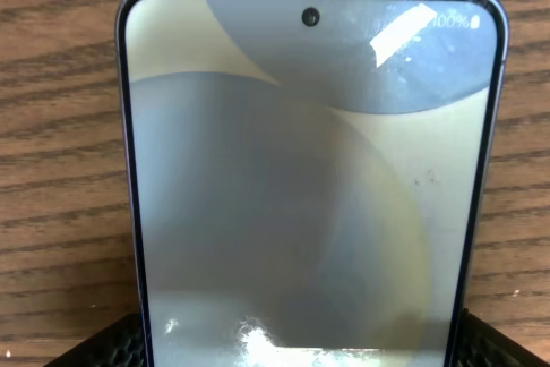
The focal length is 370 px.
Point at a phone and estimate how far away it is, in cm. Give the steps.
Pixel: (309, 105)
Edges: (131, 203), (480, 203)
Size in the image = 480 - 131 = 349 px
Real size ~ 7.5 cm
Depth = focal length * real size / size in the image = 370 * 7.5 / 349 = 8.0 cm
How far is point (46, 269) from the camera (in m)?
0.093
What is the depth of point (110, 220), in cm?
8.9
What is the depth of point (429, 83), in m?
0.070
